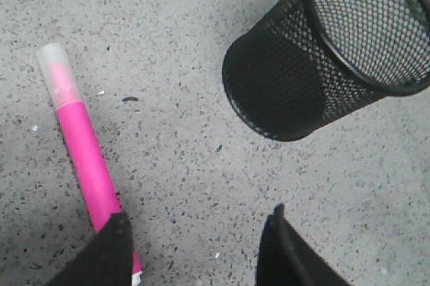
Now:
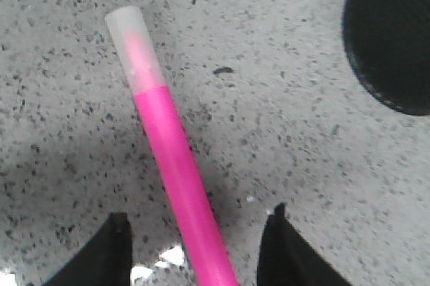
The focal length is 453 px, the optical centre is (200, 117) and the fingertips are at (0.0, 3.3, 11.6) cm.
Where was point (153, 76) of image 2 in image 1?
[72, 94]
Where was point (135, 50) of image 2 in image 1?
[59, 74]
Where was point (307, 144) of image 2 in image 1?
[197, 158]
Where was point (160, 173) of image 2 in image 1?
[76, 172]
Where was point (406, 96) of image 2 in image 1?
[271, 125]
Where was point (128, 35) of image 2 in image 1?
[54, 63]
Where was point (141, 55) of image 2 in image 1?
[63, 79]
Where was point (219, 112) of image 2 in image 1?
[126, 130]
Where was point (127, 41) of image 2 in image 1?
[53, 68]
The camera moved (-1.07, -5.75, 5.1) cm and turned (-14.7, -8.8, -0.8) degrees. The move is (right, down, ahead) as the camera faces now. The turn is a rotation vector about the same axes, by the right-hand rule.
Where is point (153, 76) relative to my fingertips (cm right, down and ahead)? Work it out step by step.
In image 1: (72, 94)
Lens distortion: small
Without the rotation = (72, 94) rotated by (14.7, 8.8, 0.8) degrees = (142, -26)
Disparity in y = -26 - 76 = -102 px
Pixels from centre = -26 - 117 = -143 px
Depth = (focal length * move down - pixels from centre * move ahead) / disparity = (453 * (-5.75) - (-143) * 5.1) / (-102) = (-2604.75 - (-729.3)) / (-102) = -1875.45 / (-102) = 18.4 cm
Right of the camera = (x - centre x) * depth / focal length = (153 - 200) * 18.4 / 453 = -1.9 cm
Down from the camera = (y - centre y) * depth / focal length = (76 - 117) * 18.4 / 453 = -1.7 cm
From the fingertips = (right, down, depth) - fingertips = (-1.9, -1.7, 18.4) - (0.0, 3.3, 11.6) = (-1.9, -5.0, 6.8) cm
If I closed now, would that point be between the fingertips? no
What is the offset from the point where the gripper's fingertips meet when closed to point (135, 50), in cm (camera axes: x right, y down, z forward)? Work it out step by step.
In image 1: (59, 74)
Lens distortion: small
Without the rotation = (59, 74) rotated by (14.7, 8.8, 0.8) degrees = (128, -47)
Disparity in y = -47 - 50 = -97 px
Pixels from centre = -47 - 117 = -164 px
Depth = (focal length * move down - pixels from centre * move ahead) / disparity = (453 * (-5.75) - (-164) * 5.1) / (-97) = (-2604.75 - (-836.4)) / (-97) = -1768.35 / (-97) = 18.2 cm
Right of the camera = (x - centre x) * depth / focal length = (135 - 200) * 18.2 / 453 = -2.6 cm
Down from the camera = (y - centre y) * depth / focal length = (50 - 117) * 18.2 / 453 = -2.7 cm
From the fingertips = (right, down, depth) - fingertips = (-2.6, -2.7, 18.2) - (0.0, 3.3, 11.6) = (-2.6, -6.0, 6.6) cm
If I closed now, would that point be between the fingertips? no
